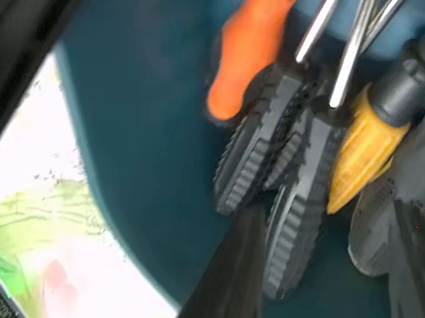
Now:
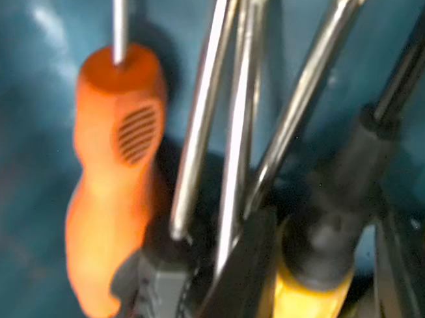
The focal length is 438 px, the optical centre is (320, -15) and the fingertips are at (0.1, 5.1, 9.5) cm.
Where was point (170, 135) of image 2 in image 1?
[306, 3]
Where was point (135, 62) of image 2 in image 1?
out of view
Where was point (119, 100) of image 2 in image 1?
out of view
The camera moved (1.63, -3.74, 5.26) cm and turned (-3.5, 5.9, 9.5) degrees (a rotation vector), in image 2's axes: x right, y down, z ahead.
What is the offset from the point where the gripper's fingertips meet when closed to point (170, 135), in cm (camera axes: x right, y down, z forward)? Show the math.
In image 1: (306, 3)
Lens distortion: small
Without the rotation = (306, 3) rotated by (3.5, -5.9, -9.5) degrees = (262, -18)
Shift in y = -18 - 135 = -153 px
Pixels from centre = -18 - (-15) = -3 px
Depth = (focal length × move down - pixels from centre × move ahead) / shift = (438 × (-3.74) - (-3) × 5.26) / (-153) = (-1638.12 - (-15.78)) / (-153) = -1622.34 / (-153) = 10.6 cm
Right of the camera ≈ -3.6 cm
Down from the camera ≈ 3.4 cm
Offset = (right, down, depth) - fingertips = (-3.6, 3.4, 10.6) - (0.1, 5.1, 9.5) = (-3.7, -1.7, 1.1) cm
Would the fingertips close on that exact spot? no
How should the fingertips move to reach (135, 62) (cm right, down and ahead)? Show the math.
In image 1: out of view, so can't triangulate
Depth by eye ≈ 9.6 cm
Right of the camera = (x - centre x) × depth / focal length = (135 - 320) × 9.6 / 438 = -4.1 cm
Down from the camera = (y - centre y) × depth / focal length = (62 - (-15)) × 9.6 / 438 = 1.7 cm
Offset = (right, down, depth) - fingertips = (-4.1, 1.7, 9.6) - (0.1, 5.1, 9.5) = (-4.2, -3.4, 0.1) cm
Would the fingertips close on that exact spot? no
